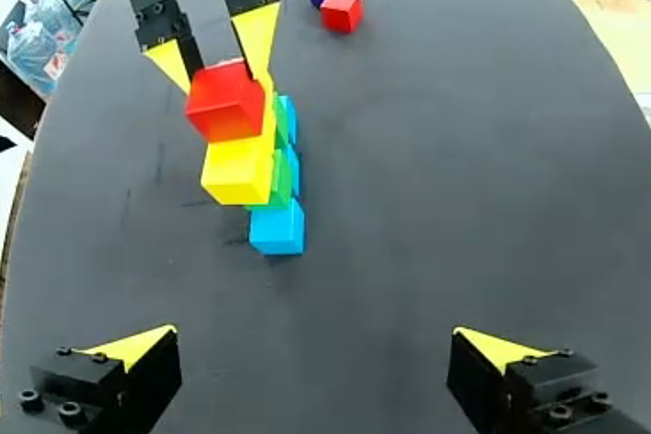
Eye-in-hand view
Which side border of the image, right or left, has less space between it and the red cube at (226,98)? left
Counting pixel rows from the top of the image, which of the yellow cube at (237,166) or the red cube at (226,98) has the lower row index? the red cube
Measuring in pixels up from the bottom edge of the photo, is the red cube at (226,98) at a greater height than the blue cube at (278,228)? yes
